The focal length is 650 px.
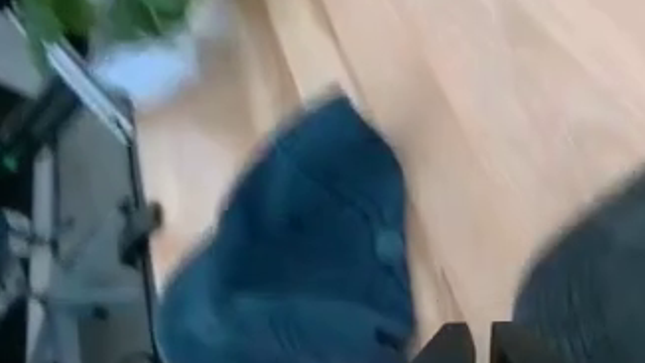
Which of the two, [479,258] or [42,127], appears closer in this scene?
[479,258]

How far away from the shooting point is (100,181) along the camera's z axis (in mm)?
2727

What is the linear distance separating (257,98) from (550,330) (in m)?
0.334

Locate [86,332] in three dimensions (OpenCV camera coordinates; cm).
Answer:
(-78.8, 51.3, 223.8)

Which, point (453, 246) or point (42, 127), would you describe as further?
point (42, 127)

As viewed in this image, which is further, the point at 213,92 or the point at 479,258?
the point at 213,92

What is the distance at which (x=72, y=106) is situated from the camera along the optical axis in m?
0.745

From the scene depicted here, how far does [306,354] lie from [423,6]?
23.3cm

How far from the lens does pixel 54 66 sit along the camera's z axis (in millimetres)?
622

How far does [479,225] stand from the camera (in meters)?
0.327

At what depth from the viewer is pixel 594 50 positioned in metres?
0.317

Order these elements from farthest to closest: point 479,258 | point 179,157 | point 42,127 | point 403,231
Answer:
point 42,127 > point 179,157 > point 403,231 > point 479,258

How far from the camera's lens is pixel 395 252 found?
0.346m

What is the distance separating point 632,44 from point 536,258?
12.1cm

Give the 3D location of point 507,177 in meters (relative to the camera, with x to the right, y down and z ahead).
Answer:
(0.096, -0.002, 0.326)

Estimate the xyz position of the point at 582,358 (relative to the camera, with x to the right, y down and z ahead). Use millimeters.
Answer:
(96, 65, 223)

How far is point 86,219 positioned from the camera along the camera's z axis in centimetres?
269.1

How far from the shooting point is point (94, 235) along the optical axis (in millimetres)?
2582

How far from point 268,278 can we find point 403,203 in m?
0.089

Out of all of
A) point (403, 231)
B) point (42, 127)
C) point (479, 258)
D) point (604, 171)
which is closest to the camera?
point (604, 171)

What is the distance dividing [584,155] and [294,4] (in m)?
0.299

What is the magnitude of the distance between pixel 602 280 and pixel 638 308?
1.8cm

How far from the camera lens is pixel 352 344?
30.2 cm
